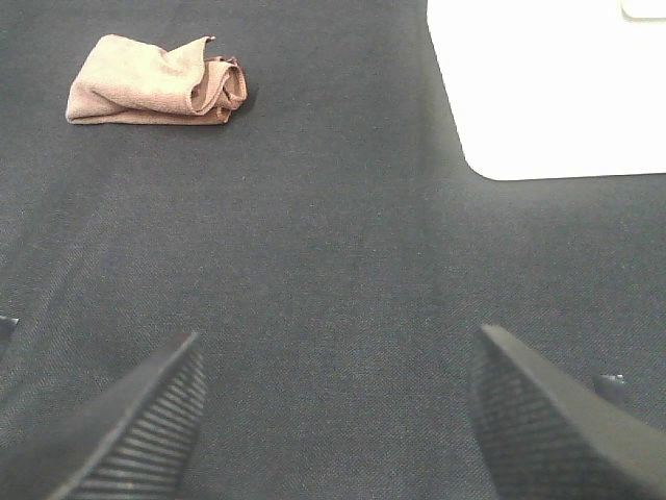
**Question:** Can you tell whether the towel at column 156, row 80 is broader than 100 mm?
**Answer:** no

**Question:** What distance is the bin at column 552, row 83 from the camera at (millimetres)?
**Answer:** 492 mm

